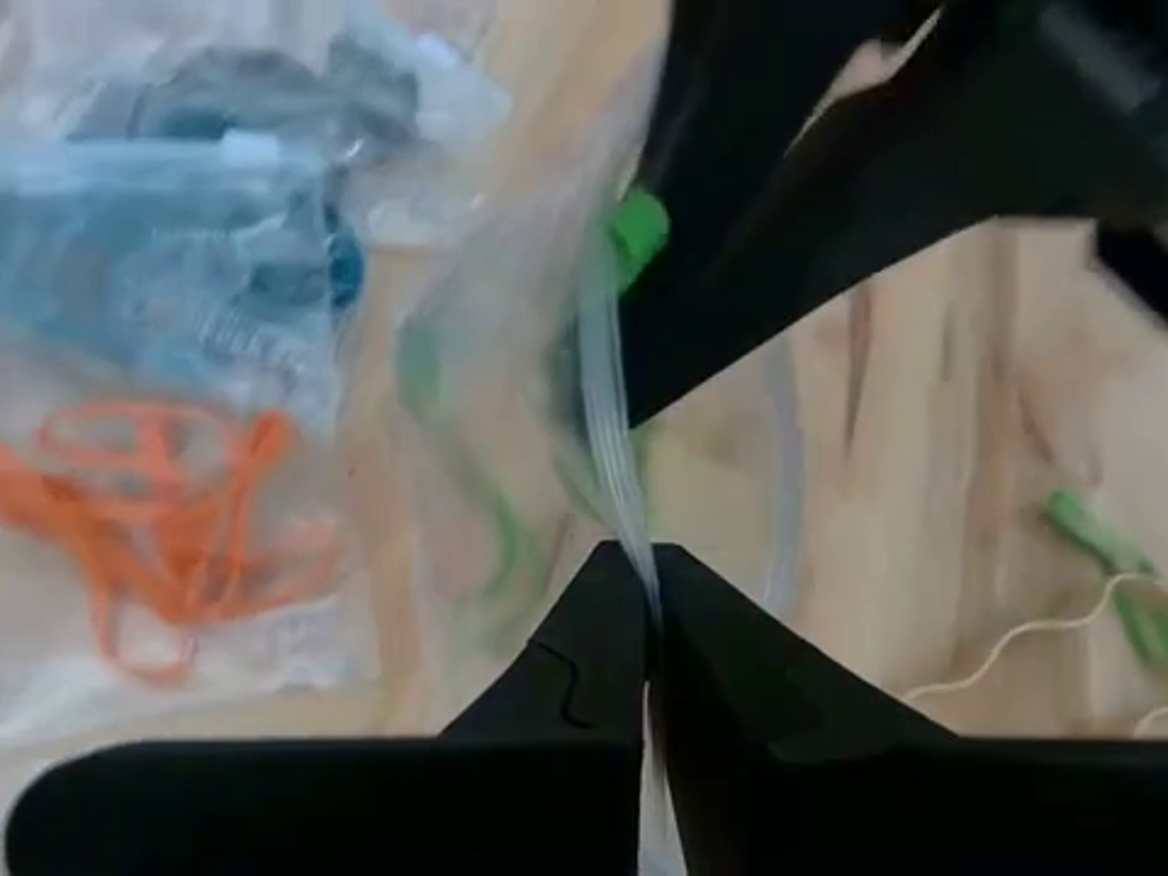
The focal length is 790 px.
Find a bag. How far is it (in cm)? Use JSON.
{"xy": [79, 556], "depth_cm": 21.2}
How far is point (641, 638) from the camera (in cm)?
7.6
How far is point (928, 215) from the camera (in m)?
0.103
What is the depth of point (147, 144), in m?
0.219
